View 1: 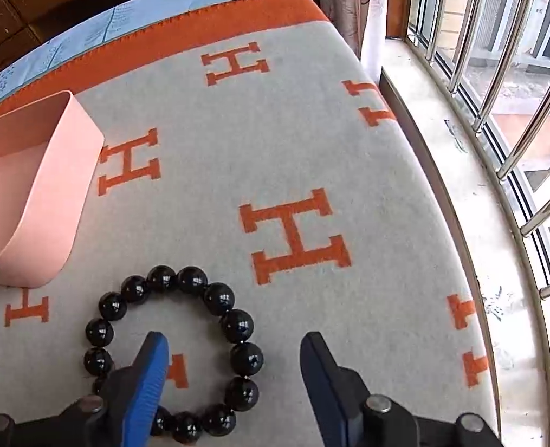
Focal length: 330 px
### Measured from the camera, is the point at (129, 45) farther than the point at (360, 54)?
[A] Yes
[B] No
[B]

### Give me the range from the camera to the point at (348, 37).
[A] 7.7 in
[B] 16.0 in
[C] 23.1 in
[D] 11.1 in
[C]

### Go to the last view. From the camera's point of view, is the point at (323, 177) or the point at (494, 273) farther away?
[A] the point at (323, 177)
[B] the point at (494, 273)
[B]

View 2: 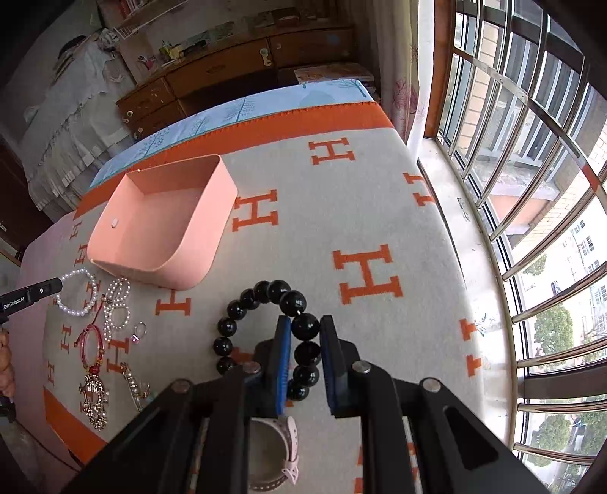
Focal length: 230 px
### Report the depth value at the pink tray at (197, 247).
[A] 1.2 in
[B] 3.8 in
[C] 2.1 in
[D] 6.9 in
[D]

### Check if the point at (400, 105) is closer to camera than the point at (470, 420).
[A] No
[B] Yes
[A]

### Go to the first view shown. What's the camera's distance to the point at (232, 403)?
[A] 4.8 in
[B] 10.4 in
[A]

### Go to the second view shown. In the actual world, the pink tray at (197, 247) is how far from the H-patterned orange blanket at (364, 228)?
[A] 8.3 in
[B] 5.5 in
[B]

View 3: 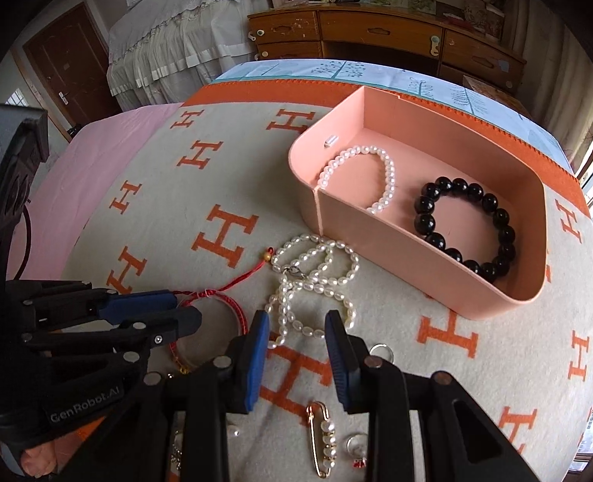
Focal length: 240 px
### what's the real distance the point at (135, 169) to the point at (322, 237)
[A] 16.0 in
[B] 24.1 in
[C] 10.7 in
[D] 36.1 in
[C]

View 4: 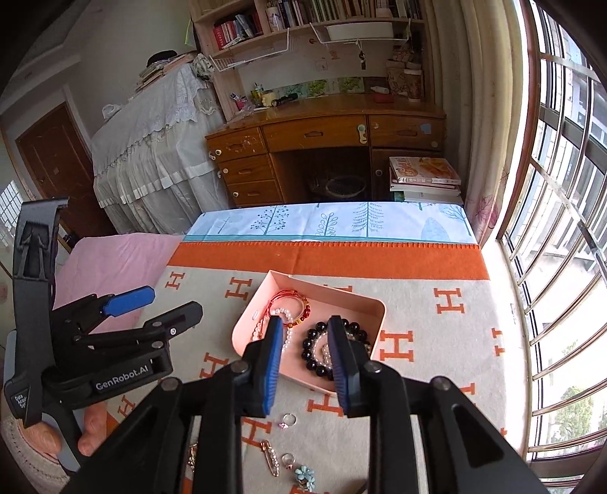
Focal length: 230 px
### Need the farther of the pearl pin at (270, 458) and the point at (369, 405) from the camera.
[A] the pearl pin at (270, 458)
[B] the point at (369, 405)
[A]

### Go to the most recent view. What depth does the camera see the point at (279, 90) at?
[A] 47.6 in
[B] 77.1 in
[A]

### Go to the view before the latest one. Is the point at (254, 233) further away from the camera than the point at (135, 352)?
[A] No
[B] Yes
[B]

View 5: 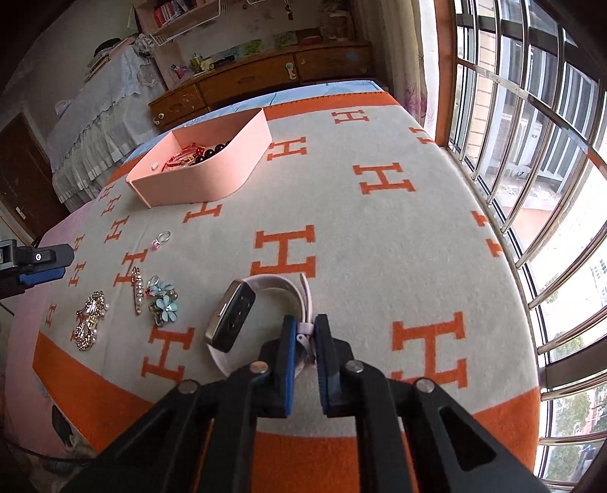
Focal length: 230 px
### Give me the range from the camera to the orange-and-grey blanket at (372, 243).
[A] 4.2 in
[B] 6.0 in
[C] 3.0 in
[B]

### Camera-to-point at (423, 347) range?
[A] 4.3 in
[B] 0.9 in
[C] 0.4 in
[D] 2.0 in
[A]

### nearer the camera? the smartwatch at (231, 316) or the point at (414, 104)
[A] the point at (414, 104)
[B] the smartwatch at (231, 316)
[B]

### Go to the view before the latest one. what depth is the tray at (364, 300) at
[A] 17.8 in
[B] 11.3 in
[B]

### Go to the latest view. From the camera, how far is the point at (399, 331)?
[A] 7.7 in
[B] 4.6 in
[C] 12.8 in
[B]

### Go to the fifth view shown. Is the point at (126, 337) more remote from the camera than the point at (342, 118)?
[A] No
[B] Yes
[A]

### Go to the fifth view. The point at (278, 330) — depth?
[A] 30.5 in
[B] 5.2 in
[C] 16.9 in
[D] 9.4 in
[B]

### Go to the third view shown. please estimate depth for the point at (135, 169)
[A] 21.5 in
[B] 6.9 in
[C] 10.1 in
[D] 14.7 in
[C]

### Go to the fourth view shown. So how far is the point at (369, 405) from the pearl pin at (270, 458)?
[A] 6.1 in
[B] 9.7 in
[B]

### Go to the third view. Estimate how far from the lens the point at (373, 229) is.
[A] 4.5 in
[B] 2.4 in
[A]

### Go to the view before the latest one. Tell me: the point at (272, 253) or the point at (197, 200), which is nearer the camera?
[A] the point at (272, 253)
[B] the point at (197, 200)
[A]

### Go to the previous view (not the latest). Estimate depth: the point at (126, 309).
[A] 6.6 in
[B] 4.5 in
[A]

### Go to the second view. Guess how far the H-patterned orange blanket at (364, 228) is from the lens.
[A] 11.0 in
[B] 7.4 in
[B]

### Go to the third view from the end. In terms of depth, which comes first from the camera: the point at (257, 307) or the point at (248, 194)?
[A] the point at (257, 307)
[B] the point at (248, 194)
[A]

